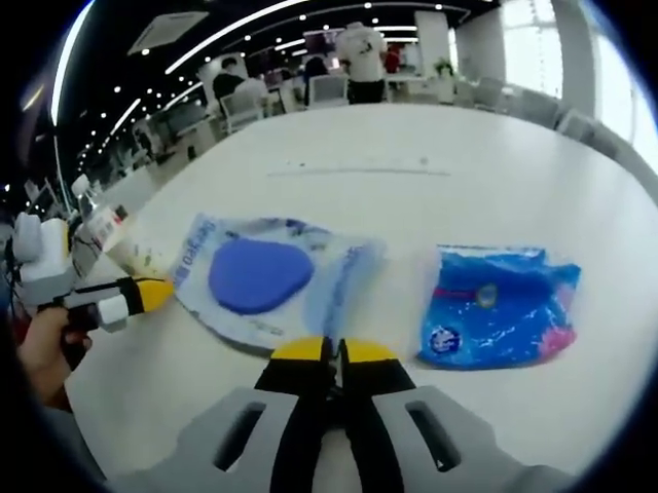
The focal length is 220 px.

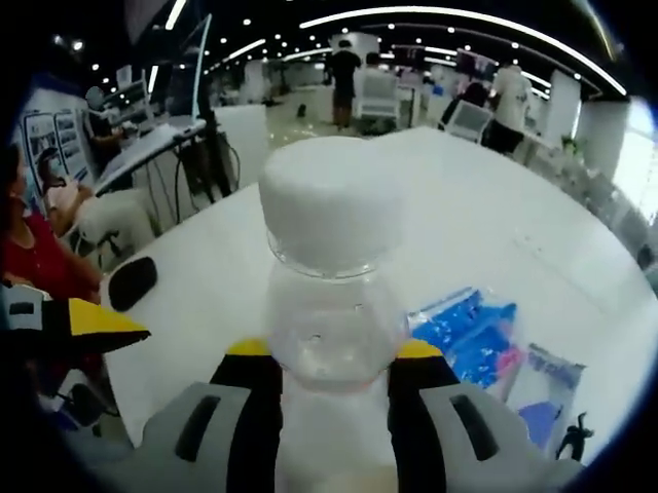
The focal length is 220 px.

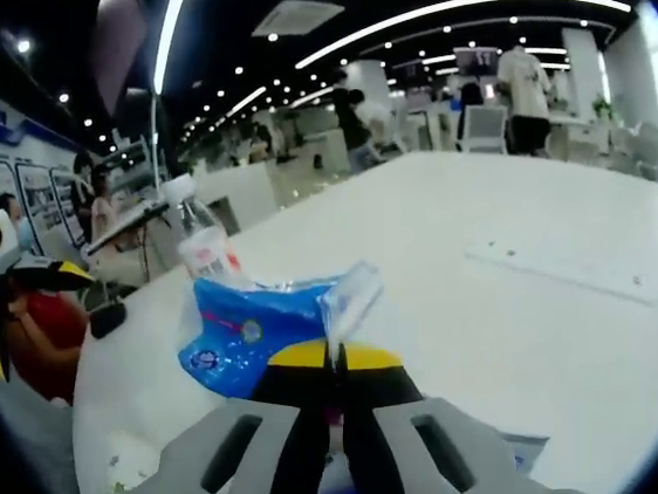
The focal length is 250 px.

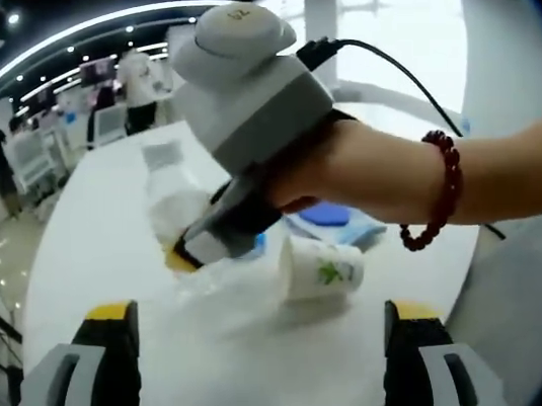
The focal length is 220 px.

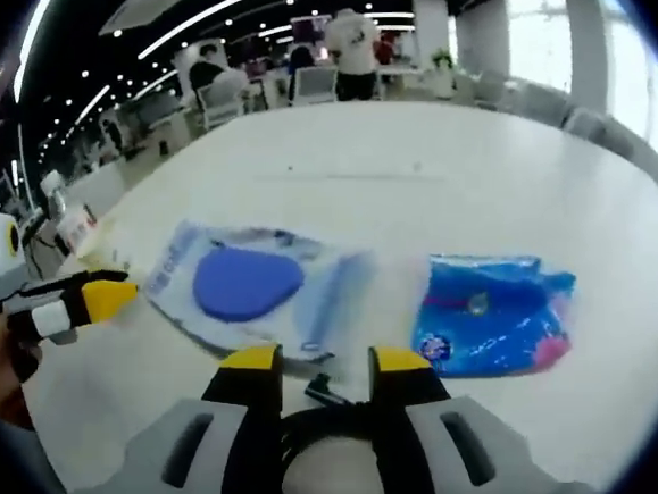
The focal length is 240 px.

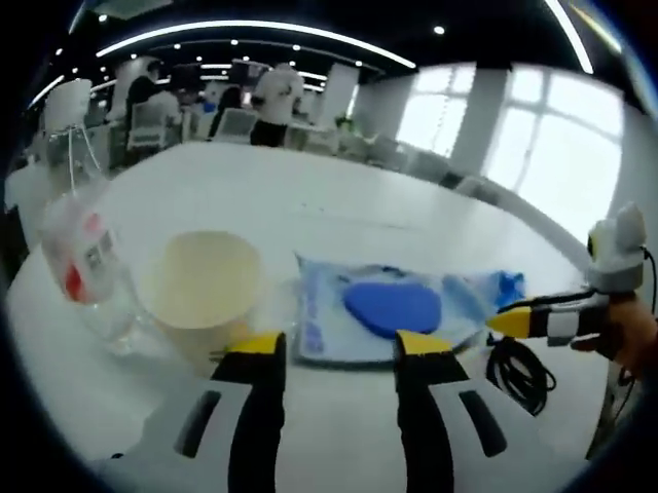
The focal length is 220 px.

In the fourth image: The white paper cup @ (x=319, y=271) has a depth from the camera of 19.1 cm.
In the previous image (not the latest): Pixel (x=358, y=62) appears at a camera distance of 180.6 cm.
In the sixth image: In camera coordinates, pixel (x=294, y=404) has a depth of 10.9 cm.
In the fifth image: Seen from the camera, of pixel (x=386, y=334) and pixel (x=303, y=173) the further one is pixel (x=303, y=173).
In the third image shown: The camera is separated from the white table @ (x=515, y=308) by 18.0 cm.
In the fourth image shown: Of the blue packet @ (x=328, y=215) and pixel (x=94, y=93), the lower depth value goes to the blue packet @ (x=328, y=215).
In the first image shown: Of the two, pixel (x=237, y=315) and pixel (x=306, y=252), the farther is pixel (x=306, y=252).
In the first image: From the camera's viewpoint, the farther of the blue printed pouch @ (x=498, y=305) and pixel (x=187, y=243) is pixel (x=187, y=243).
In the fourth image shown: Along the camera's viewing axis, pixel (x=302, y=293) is 19.1 cm out.
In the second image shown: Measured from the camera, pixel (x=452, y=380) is 6.0 cm away.
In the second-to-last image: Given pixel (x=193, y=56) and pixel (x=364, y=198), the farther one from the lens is pixel (x=193, y=56).
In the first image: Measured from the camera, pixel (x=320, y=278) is 16.5 cm away.
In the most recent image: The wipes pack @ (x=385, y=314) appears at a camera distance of 18.8 cm.
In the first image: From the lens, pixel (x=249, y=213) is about 27.0 cm away.
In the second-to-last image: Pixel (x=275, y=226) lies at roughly 26.0 cm from the camera.
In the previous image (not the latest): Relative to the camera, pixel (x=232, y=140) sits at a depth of 58.2 cm.
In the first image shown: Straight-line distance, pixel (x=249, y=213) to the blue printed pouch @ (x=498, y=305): 28.3 cm.
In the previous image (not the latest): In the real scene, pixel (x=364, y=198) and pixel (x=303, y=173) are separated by 11.7 cm, point to point.
